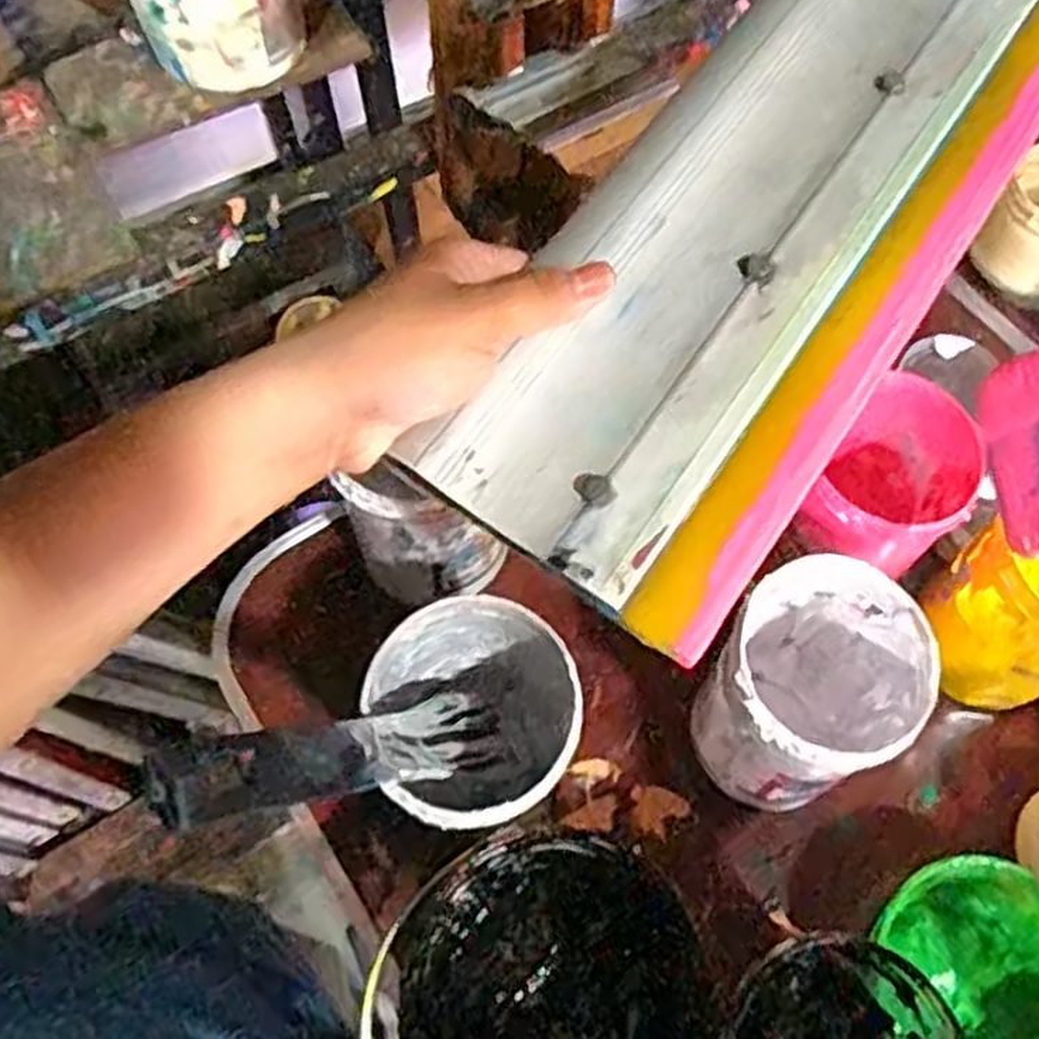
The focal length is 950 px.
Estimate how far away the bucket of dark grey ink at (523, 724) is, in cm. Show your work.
Opposite edges: (472, 594), (472, 829)
Physical size ≈ 11.7 cm
Size in pixels = 829 - 594 = 235 px
Distance = focal length × physical size / size in pixels = 950 × 11.7 / 235 = 47.3 cm
